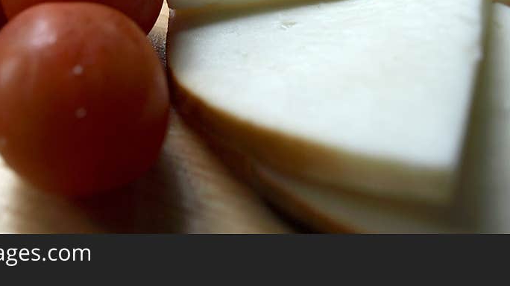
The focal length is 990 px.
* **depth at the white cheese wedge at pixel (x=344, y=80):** 148 mm
